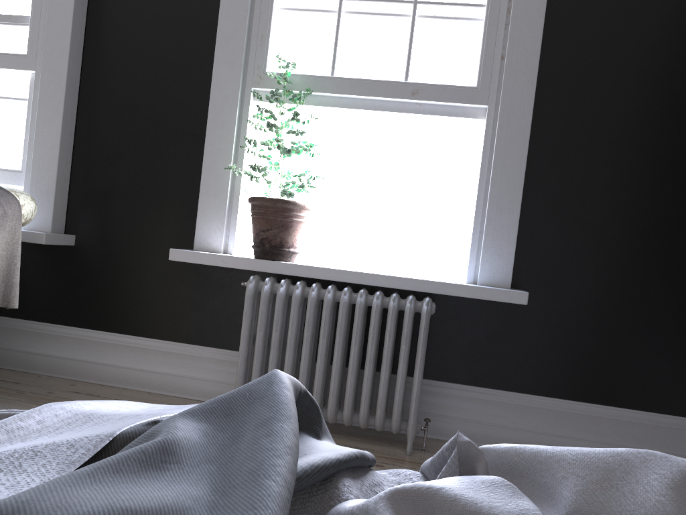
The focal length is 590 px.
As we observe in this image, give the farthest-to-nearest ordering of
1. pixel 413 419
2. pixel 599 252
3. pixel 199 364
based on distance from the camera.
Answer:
pixel 199 364 → pixel 599 252 → pixel 413 419

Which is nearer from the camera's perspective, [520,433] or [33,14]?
[520,433]

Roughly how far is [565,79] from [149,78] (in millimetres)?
2482

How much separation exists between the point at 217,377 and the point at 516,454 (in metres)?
3.02

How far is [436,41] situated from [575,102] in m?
0.85

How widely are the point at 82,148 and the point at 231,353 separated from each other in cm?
162

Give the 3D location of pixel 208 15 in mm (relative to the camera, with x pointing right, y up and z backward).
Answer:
(-826, 1551, -3636)

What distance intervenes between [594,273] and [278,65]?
2.17m

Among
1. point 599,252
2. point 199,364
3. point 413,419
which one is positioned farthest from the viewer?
point 199,364

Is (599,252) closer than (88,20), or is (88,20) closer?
(599,252)

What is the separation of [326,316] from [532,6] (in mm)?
2005

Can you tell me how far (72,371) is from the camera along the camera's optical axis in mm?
3764

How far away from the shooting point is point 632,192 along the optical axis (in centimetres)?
327

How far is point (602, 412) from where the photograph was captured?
10.8 feet

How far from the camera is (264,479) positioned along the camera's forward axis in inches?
24.3

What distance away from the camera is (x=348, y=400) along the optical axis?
3141 mm

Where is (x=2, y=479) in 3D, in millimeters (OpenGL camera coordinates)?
(-394, -243, -687)

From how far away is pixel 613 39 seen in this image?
10.8ft

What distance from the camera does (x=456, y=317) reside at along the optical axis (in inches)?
135

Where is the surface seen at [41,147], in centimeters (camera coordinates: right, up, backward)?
(-186, 75, -367)

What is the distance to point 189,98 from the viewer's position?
366 centimetres

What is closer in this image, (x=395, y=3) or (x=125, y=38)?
(x=395, y=3)

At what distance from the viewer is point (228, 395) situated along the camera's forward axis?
833 millimetres
